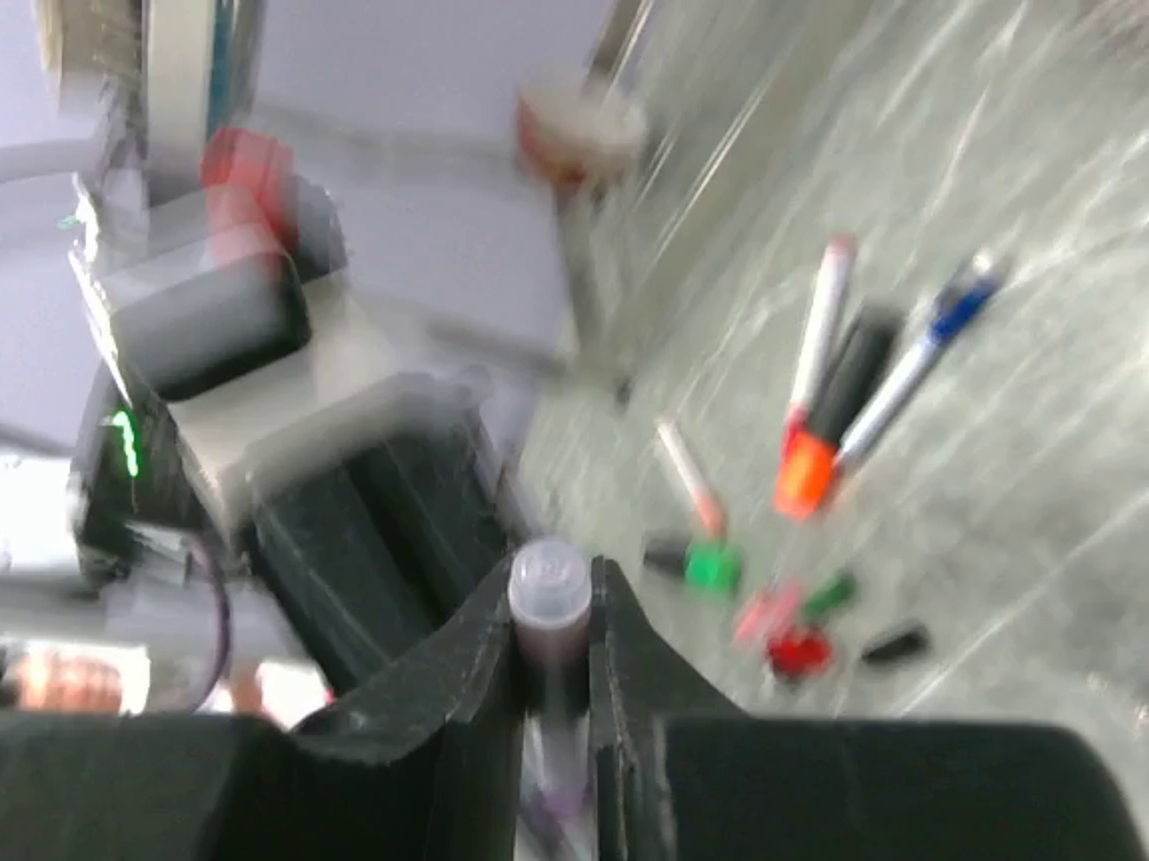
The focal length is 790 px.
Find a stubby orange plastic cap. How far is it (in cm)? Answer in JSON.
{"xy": [806, 470], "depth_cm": 40.0}
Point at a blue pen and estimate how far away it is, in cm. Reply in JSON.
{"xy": [970, 288], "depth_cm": 33.5}
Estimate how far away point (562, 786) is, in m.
0.166
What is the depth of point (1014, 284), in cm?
32.3
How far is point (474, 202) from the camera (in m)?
0.814
